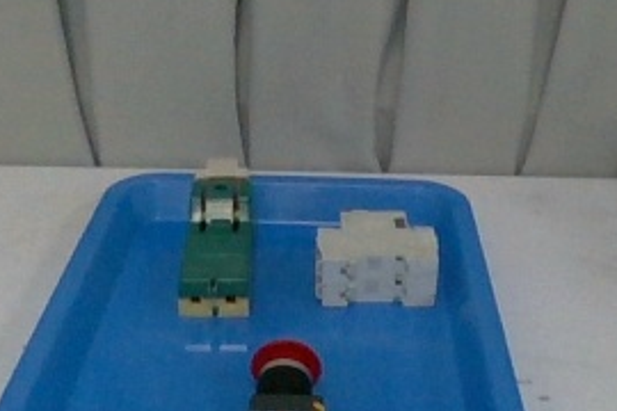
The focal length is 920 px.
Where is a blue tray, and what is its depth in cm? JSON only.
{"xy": [126, 391], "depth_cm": 51.6}
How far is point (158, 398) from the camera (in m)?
0.51
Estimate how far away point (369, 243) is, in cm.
59.4
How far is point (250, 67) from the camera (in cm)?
68.2
